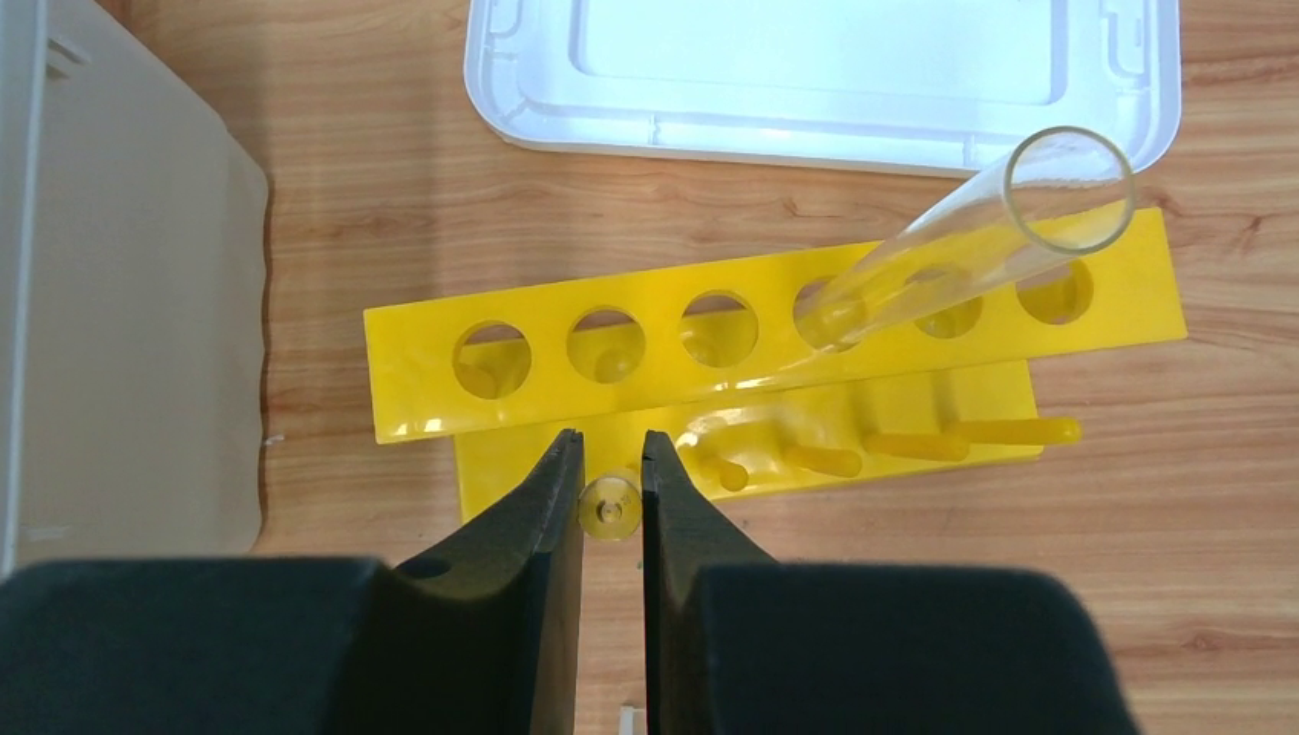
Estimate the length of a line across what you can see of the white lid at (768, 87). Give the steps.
Physical size ≈ 29.4 cm
Endpoints: (467, 87), (1180, 87)
Apparent size = 1180 - 467 = 713 px
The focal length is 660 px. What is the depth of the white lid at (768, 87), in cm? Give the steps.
Distance from the camera = focal length * physical size / apparent size = 660 * 29.4 / 713 = 27.2 cm
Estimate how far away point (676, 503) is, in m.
0.10
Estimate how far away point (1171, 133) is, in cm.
26.5
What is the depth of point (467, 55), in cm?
27.2
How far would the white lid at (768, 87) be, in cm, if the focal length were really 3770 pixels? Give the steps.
Distance from the camera = focal length * physical size / apparent size = 3770 * 29.4 / 713 = 155.5 cm
